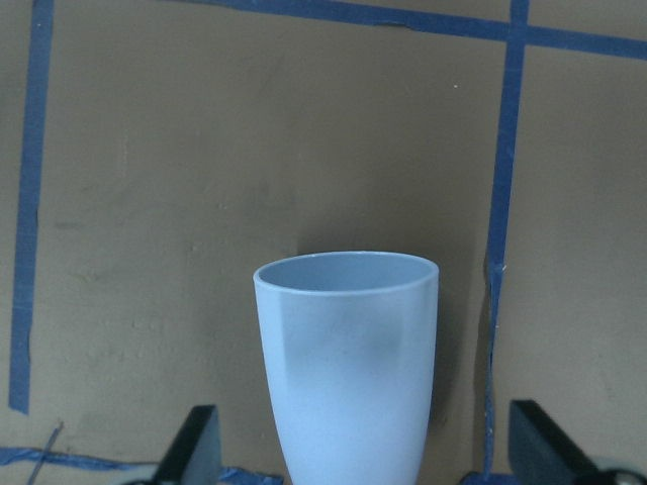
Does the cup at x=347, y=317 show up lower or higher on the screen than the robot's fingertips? Higher
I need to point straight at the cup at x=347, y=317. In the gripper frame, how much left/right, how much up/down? 0.004 meters left, 0.029 meters up
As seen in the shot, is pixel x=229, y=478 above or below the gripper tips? Below
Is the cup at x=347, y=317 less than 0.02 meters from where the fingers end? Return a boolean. False
